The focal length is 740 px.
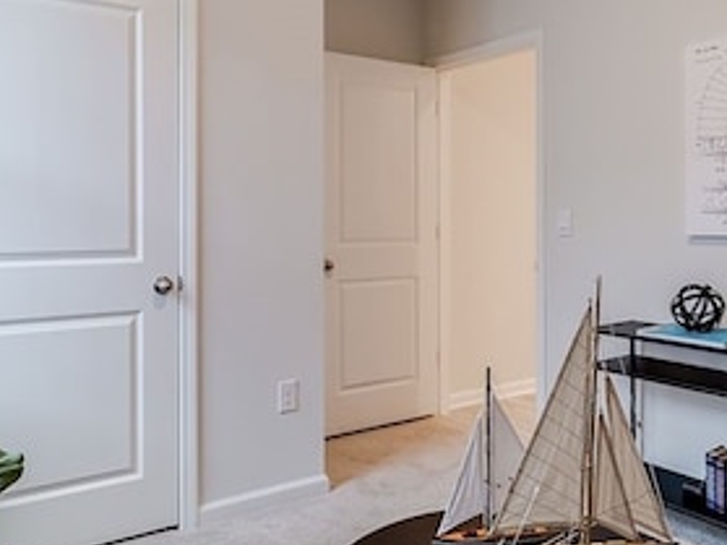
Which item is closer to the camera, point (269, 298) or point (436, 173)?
point (269, 298)

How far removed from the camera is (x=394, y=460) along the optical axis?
358 cm

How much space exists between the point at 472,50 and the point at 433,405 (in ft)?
6.66

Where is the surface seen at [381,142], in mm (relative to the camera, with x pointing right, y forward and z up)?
(108, 4021, 720)

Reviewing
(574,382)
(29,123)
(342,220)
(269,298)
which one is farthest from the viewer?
(342,220)

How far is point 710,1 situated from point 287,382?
225 cm

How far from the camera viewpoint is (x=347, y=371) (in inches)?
158

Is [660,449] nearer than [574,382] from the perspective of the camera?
No

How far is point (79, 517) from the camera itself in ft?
8.62

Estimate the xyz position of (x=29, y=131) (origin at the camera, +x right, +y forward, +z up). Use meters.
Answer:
(-1.10, 2.47, 0.47)

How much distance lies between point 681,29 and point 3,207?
8.50 feet

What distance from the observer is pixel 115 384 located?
2679mm

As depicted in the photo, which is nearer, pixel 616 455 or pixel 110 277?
pixel 616 455

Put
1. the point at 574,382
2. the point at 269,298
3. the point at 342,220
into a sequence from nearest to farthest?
1. the point at 574,382
2. the point at 269,298
3. the point at 342,220

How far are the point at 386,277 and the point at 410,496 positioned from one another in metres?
1.35

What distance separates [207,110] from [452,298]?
2.10 metres

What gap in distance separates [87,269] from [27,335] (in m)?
0.28

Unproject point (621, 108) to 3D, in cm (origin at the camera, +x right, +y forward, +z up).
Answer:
(112, 313, 71)

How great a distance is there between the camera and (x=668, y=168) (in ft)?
9.71

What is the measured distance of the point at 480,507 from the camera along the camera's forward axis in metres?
1.51

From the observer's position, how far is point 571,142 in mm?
3363

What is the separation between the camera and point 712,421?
9.41 ft

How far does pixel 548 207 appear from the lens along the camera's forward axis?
3488mm
